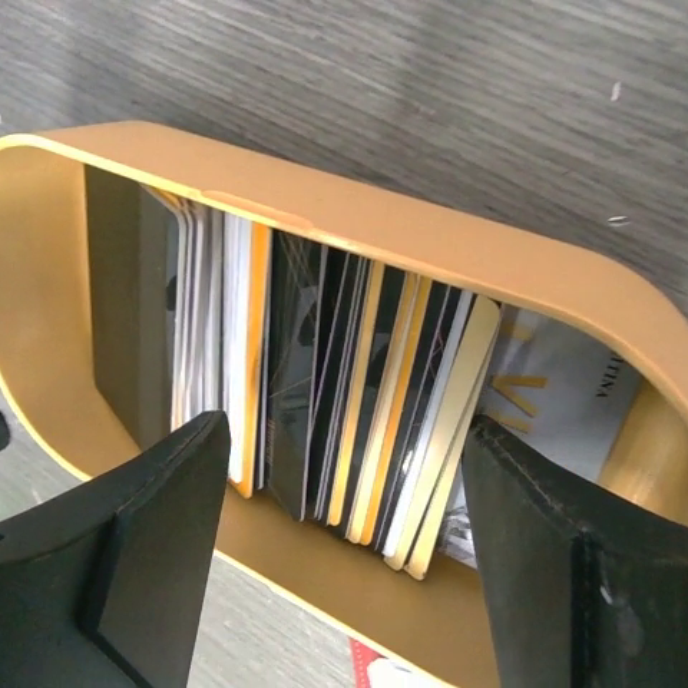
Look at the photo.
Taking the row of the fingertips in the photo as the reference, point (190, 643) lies below it.
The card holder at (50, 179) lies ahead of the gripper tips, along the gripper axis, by 6.0 cm.
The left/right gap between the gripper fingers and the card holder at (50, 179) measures 7.8 cm to the left.
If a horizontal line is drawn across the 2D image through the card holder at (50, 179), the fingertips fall below it.
